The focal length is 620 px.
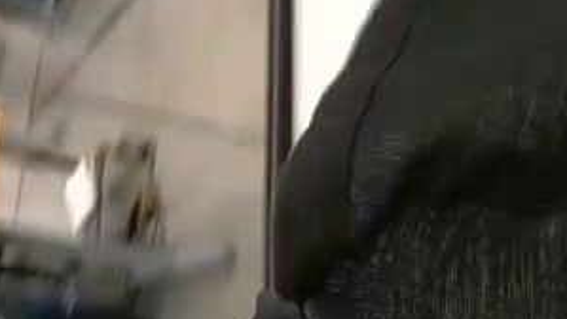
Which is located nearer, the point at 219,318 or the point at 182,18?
the point at 219,318

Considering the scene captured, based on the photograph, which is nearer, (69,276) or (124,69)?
(69,276)

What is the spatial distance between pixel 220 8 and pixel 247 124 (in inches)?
25.87

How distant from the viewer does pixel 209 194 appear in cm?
253.4

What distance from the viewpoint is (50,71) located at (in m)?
4.605

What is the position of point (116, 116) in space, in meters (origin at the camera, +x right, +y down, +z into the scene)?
(-0.954, -0.239, 3.475)

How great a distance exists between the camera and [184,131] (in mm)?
2841

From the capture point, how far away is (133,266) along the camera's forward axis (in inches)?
96.48

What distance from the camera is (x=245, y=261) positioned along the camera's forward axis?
220.5 centimetres

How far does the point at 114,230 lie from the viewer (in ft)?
9.773

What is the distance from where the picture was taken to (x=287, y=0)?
1.989ft

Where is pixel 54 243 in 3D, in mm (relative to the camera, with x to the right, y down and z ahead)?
(-929, 340, 2397)

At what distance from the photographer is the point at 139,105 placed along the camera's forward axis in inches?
127.53

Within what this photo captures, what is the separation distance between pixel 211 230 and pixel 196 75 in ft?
2.489

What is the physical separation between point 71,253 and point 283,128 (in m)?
2.133

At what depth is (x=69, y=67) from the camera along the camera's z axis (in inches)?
168.44

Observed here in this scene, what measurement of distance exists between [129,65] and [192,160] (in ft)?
3.407

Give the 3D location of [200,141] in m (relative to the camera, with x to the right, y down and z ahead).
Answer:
(-0.371, -0.075, 2.701)

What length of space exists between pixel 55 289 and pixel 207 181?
2.826 feet

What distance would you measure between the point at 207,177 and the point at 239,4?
73.1cm
